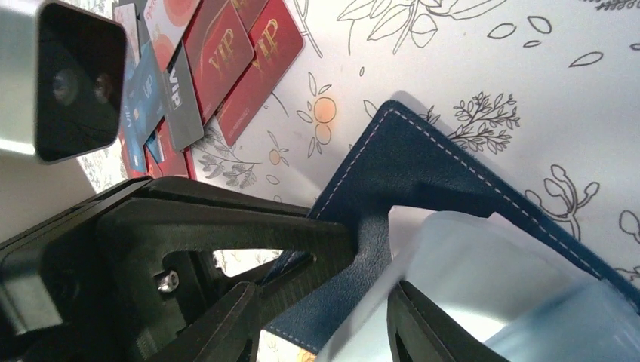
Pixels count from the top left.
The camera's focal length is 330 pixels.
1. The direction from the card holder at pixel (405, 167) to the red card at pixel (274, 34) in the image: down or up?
up
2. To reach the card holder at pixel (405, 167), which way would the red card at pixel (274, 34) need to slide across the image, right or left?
right
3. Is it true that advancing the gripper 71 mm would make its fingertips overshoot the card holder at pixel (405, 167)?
Yes
